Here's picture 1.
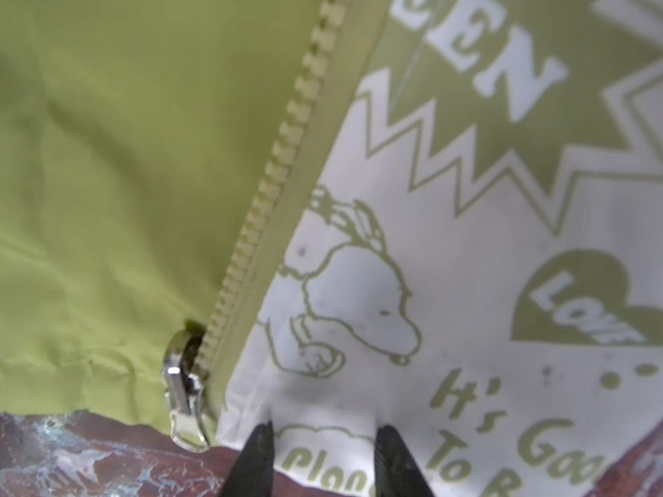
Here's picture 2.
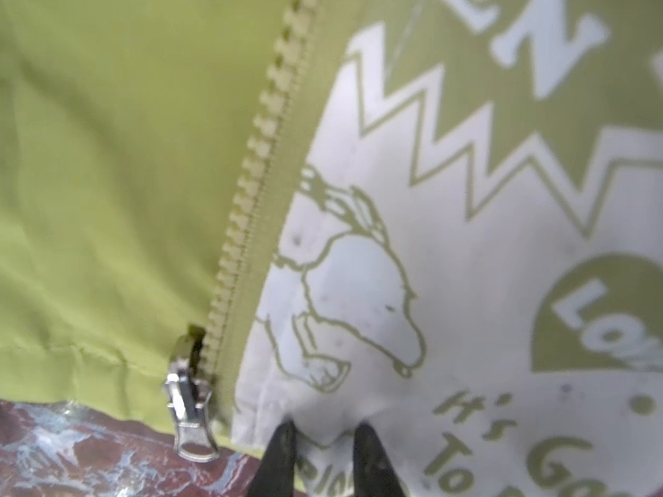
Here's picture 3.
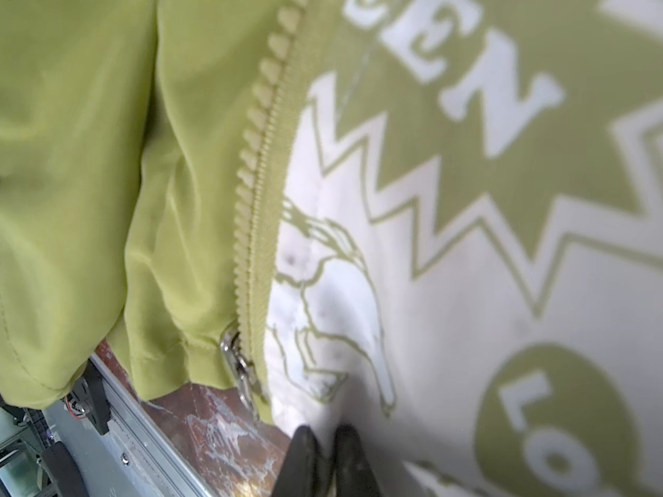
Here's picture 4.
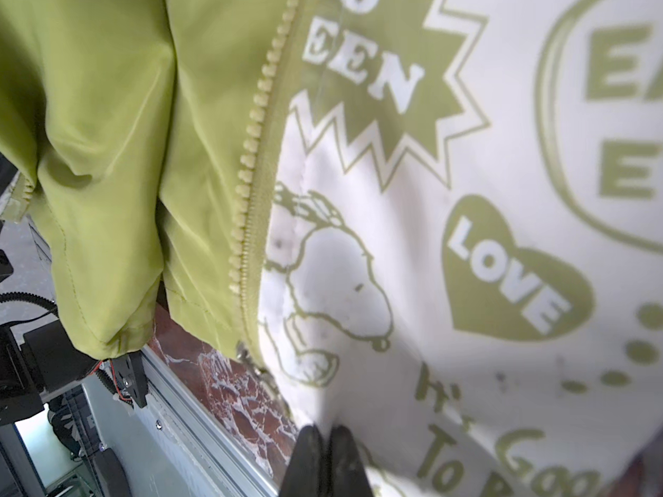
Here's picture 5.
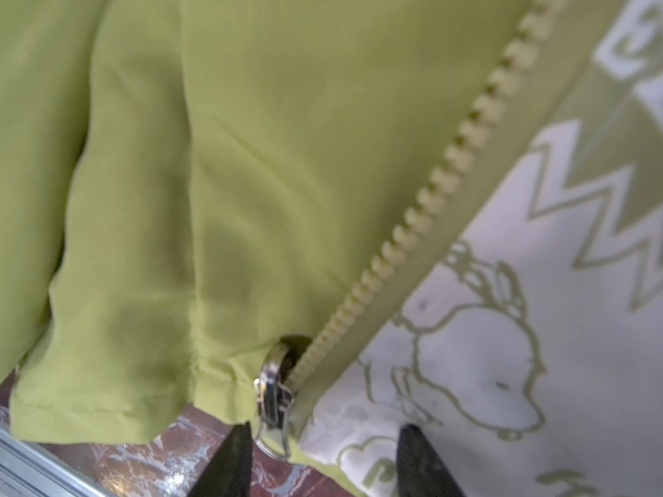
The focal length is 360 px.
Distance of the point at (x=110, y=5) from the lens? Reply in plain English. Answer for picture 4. 10.7 centimeters or so.
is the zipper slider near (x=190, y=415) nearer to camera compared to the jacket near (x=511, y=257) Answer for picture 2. No
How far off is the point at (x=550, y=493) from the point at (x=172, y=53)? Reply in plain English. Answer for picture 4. Close to 15.8 centimeters.
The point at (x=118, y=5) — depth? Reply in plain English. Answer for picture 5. The camera is 6.8 centimeters from the point at (x=118, y=5).
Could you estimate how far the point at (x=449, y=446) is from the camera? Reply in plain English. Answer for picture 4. Somewhere near 9.0 centimeters.
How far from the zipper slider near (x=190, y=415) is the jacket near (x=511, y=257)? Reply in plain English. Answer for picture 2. About 8.5 centimeters.
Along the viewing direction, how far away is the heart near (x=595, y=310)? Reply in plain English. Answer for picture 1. Roughly 7.9 centimeters from the viewpoint.
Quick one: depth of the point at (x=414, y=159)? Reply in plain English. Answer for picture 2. Roughly 6.5 centimeters.
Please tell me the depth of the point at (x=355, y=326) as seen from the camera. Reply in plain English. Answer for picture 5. I'd estimate 7.9 centimeters.
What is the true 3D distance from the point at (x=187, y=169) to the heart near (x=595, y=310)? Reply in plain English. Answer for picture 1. The distance is about 9.1 centimeters.
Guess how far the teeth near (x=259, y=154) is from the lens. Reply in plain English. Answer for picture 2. Approximately 6.7 centimeters.
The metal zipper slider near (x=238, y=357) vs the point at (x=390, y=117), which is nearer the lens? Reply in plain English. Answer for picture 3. Pretty sure it's the point at (x=390, y=117).
